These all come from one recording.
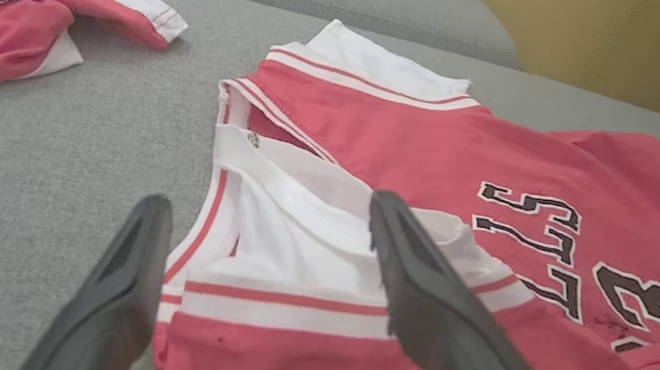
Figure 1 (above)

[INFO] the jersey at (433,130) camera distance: 341mm
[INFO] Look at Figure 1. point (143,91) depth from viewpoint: 286mm
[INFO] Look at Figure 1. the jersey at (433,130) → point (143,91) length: 186mm
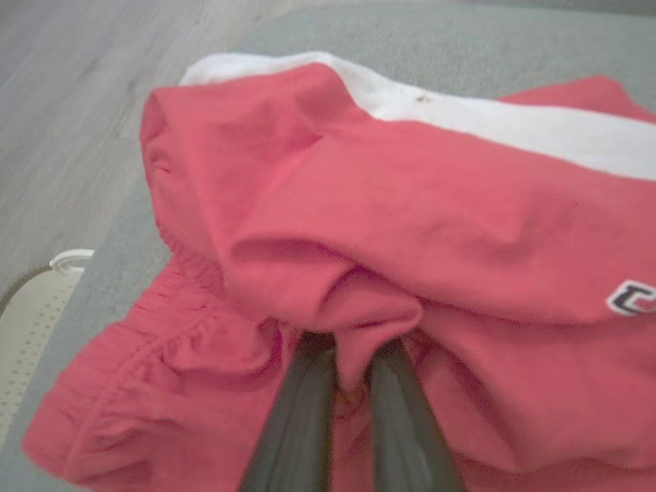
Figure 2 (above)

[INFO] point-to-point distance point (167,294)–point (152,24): 1039mm
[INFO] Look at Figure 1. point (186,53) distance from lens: 335mm
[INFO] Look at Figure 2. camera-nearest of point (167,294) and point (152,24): point (167,294)
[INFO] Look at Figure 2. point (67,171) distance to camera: 707mm
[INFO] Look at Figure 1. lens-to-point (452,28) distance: 724mm
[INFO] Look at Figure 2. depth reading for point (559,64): 146mm
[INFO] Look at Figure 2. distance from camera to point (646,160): 99mm
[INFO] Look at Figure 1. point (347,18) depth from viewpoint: 665mm
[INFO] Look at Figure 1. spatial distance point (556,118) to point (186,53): 322mm
